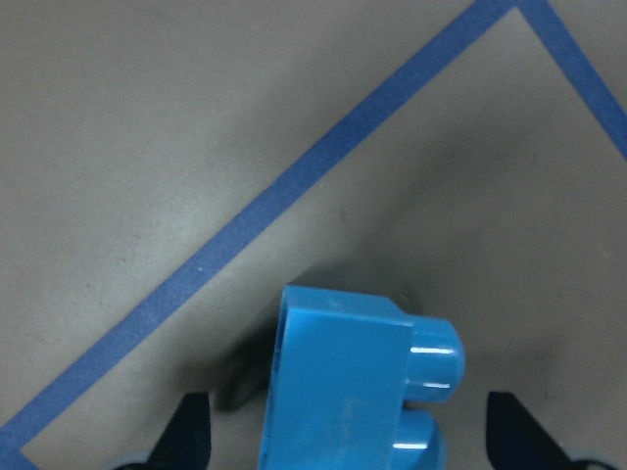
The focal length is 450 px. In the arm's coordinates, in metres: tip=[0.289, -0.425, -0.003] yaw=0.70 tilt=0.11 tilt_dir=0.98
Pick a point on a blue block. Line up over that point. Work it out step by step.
Blue block: pixel (354, 356)
Going straight down, the gripper lands at: (351, 399)
Offset right in the image: about -0.004 m
Offset up in the image: about 0.026 m
Image right, in the arm's axes = (cos(yaw), sin(yaw)) = (cos(0.70), sin(0.70)) = (0.765, 0.644)
Image up, in the arm's axes = (-sin(yaw), cos(yaw)) = (-0.644, 0.765)
Move = offset right * image right + offset up * image up = -0.004 * (0.765, 0.644) + 0.026 * (-0.644, 0.765) = (-0.020, 0.017) m
New position = tip + move = (0.289, -0.425) + (-0.020, 0.017) = (0.269, -0.408) m
Distance to move = sqrt((-0.020)^2 + 0.017^2) = 0.026 m
Already lined up (within 0.02 m)? 0.026 >= 0.02, so no
